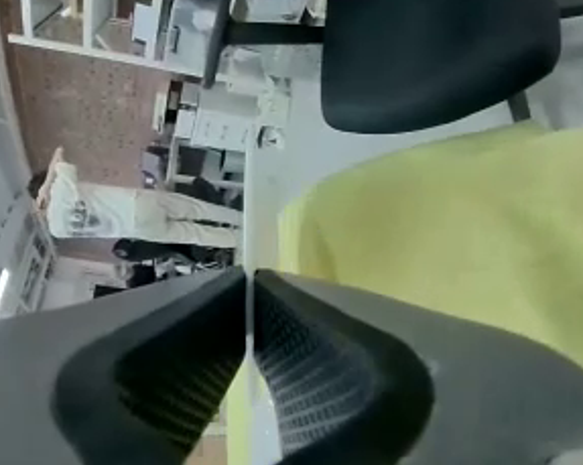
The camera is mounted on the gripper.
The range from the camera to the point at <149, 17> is 151.2 cm.
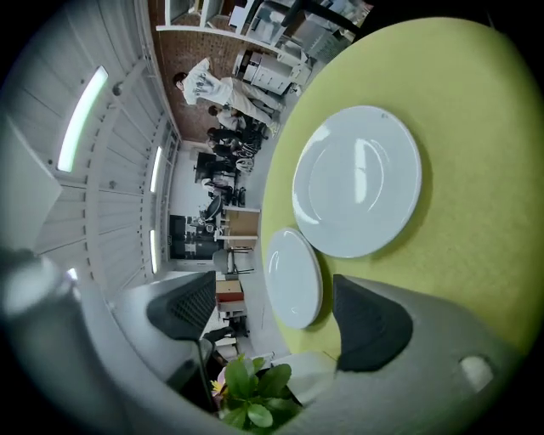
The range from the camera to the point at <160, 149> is 239.8 cm.
